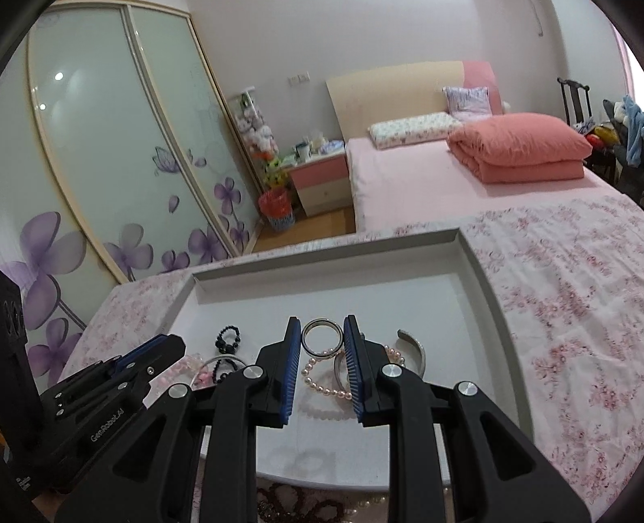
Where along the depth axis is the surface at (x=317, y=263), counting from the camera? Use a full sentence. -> In camera coordinates, the surface at (x=317, y=263) has a depth of 26.5 centimeters.
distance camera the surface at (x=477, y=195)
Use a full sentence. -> The surface at (x=477, y=195) lies at roughly 83.6 centimeters from the camera.
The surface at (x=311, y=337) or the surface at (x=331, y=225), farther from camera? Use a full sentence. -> Between the surface at (x=331, y=225) and the surface at (x=311, y=337), the one that lies farther from the camera is the surface at (x=331, y=225).
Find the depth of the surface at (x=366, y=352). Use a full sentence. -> In camera coordinates, the surface at (x=366, y=352) has a depth of 9.1 centimeters.
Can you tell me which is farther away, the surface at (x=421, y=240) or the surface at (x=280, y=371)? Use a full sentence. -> From the camera's viewpoint, the farther of the surface at (x=421, y=240) and the surface at (x=280, y=371) is the surface at (x=421, y=240).
